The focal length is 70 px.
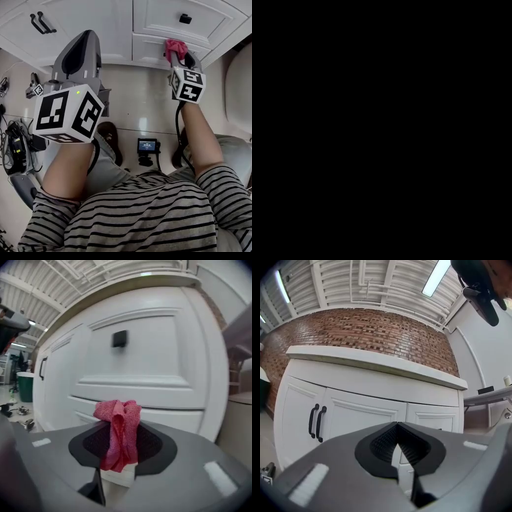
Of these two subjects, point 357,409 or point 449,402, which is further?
point 449,402

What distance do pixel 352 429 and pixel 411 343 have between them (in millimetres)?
1215

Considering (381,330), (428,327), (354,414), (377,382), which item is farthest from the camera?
(428,327)

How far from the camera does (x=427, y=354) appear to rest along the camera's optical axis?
3.225 ft

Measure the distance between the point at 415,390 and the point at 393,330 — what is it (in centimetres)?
119.0

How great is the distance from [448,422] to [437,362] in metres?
1.04

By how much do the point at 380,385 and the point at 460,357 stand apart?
1.75 m

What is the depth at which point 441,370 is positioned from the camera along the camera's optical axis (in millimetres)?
944

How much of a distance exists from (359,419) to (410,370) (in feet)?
0.80

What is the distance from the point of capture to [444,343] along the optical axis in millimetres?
1175

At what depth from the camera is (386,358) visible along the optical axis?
0.838ft

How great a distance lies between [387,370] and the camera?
0.27 m

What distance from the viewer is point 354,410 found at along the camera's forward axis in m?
0.23

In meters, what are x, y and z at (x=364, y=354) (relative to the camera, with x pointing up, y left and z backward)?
(0.110, 0.076, -0.246)

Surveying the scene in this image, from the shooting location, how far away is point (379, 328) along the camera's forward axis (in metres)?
1.01

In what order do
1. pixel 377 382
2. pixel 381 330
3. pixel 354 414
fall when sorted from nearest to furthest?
pixel 354 414, pixel 377 382, pixel 381 330

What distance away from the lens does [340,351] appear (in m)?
0.24

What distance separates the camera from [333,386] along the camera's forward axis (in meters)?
0.24

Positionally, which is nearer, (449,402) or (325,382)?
(325,382)

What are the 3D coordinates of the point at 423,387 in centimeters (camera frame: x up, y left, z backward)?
(-0.7, -15.2, -28.1)

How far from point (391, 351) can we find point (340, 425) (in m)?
0.92

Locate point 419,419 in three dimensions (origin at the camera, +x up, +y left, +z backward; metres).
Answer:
(-0.127, -0.123, -0.244)

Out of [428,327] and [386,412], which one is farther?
[428,327]
